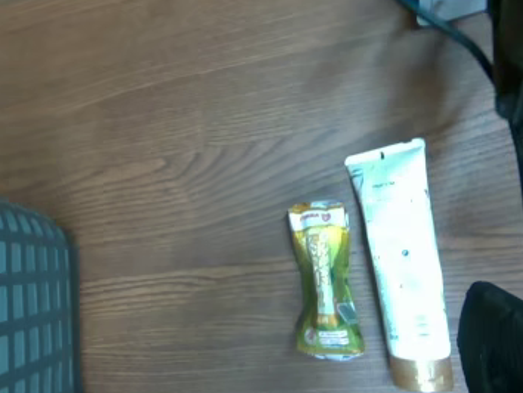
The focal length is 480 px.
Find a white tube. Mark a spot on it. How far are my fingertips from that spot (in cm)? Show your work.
Where the fingertips would meet: pixel (195, 308), depth ~ 9.5 cm
White tube: pixel (386, 169), depth ~ 44.4 cm
Forward = object depth - fingertip depth = 44.4 - 9.5 = 34.9 cm
Right of the fingertips ~ 17.3 cm
Down from the fingertips ~ -0.5 cm
Straight-line distance = sqrt(forward**2 + right**2 + down**2) = sqrt(34.9**2 + 17.3**2 + (-0.5)**2) = 39.0 cm
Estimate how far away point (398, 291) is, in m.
0.407
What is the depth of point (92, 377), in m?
0.500
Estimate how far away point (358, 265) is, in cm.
45.9
